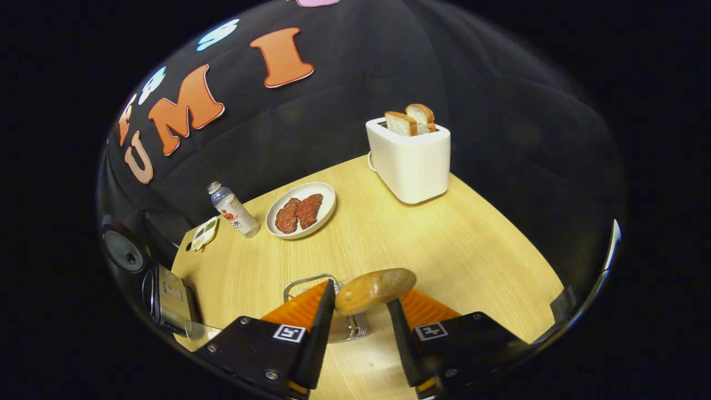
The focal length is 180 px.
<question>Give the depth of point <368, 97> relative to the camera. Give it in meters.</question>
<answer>0.488 m.</answer>
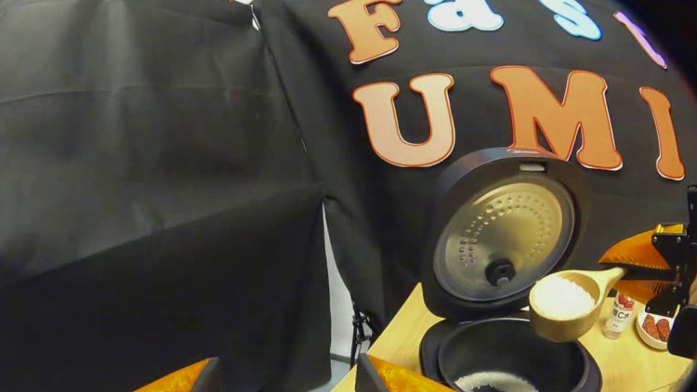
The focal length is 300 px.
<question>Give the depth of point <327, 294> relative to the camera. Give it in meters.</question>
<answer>1.099 m.</answer>
